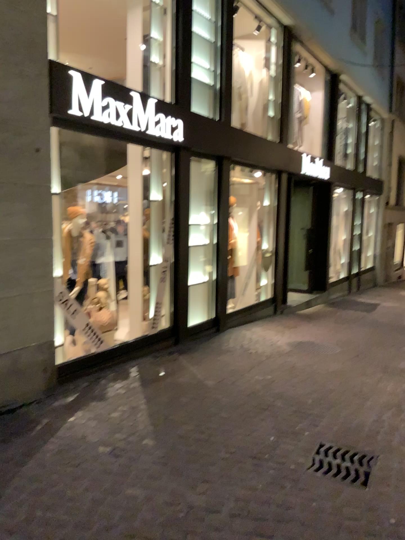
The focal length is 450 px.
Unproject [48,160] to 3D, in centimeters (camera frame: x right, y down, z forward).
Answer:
(-129, -87, 377)

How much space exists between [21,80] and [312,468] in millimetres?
3486

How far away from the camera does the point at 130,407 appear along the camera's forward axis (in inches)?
142

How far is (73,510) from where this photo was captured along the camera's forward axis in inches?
89.0

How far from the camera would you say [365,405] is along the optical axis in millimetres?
3898

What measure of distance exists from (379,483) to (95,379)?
2.58m

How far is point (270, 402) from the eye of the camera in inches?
152

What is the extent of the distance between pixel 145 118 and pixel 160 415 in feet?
10.00

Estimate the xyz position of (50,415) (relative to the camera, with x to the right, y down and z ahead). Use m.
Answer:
(-1.13, 1.14, 3.36)

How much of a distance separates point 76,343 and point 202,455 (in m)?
2.03

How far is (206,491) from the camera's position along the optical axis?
2.47 meters

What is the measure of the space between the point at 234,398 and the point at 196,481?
54.1 inches

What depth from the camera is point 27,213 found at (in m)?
3.60

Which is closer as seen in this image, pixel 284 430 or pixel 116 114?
pixel 284 430

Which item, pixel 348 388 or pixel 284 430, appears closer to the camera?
pixel 284 430

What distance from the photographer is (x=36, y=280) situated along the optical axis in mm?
3715

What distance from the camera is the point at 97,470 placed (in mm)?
2643

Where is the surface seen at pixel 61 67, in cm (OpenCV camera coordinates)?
(-119, -166, 380)

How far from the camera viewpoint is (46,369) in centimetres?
386

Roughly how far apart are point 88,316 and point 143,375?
81 centimetres
